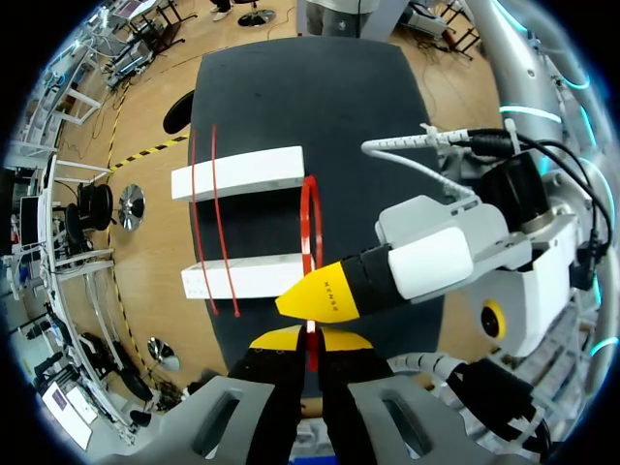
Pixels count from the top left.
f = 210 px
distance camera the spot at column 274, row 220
47.4 cm
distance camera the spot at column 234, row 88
42.9 cm
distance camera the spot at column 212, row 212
45.9 cm
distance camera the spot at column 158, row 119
109.0 cm
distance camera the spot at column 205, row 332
128.2 cm
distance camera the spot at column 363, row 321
51.5 cm
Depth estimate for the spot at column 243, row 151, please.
45.0 cm
